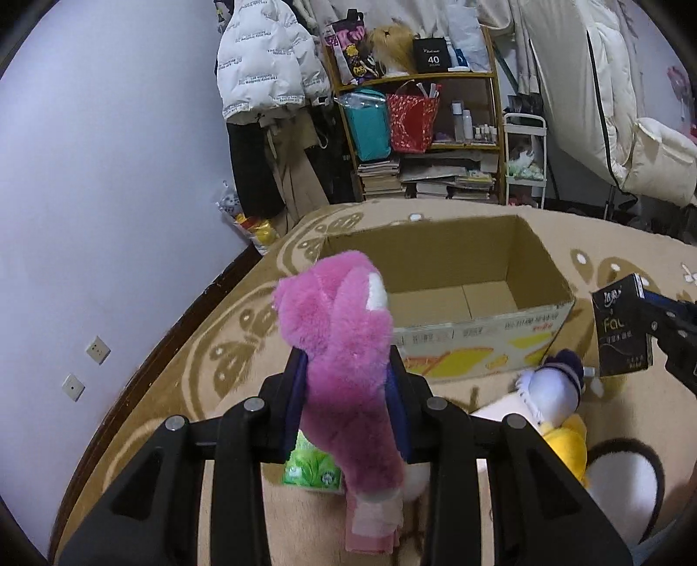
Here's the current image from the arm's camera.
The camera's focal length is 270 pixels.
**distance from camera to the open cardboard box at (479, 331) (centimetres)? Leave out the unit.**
19.6

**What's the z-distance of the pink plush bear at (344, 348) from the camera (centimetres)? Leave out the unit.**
10.1

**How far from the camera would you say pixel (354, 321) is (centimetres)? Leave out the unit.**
10.2

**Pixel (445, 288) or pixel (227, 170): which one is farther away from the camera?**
pixel (227, 170)

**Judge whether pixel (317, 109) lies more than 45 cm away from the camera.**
yes

